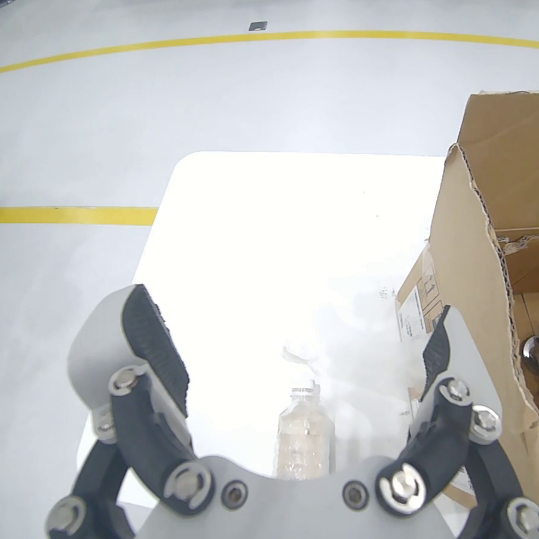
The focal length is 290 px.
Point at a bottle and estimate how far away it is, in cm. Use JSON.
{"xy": [305, 425], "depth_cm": 32.8}
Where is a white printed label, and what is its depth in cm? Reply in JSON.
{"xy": [411, 314], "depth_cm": 35.3}
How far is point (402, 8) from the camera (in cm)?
186.0
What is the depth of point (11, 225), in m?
1.302
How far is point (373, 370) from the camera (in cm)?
38.3
